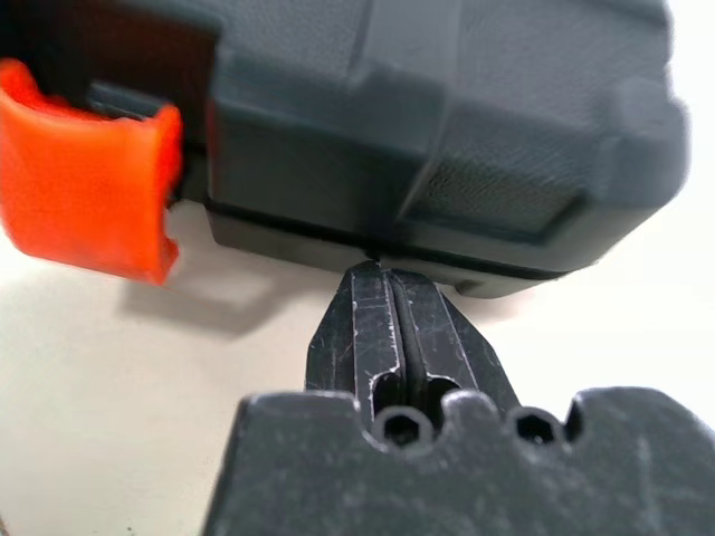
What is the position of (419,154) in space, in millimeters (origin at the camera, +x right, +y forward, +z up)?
(10, 68, 16)

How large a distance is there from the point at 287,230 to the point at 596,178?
0.057 metres

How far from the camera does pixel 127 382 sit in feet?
0.345

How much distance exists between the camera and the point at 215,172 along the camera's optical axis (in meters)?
0.076

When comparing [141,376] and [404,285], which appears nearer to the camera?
[404,285]

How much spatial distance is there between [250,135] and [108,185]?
2.3cm

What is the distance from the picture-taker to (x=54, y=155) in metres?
0.065

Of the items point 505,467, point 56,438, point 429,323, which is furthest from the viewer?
point 56,438

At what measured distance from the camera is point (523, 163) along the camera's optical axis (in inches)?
2.80

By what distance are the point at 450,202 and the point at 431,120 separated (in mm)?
16

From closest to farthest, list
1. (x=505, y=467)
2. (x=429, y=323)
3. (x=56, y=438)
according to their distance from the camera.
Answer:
(x=505, y=467) → (x=429, y=323) → (x=56, y=438)

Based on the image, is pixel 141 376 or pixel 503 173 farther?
pixel 141 376

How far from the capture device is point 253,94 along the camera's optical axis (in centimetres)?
6.4

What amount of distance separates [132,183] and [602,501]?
0.073 meters

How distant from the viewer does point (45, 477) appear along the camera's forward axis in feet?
0.315

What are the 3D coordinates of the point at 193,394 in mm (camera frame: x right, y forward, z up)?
(-39, 107, -32)

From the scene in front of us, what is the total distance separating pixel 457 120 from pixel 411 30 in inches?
0.64

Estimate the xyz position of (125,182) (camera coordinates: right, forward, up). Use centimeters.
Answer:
(-3.5, 6.8, 1.2)

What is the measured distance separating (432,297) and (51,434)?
3.55 inches

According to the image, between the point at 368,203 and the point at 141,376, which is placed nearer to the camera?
the point at 368,203

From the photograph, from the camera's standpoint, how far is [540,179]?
0.072 meters

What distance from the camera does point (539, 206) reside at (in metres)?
0.077

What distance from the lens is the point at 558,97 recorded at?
7.4cm
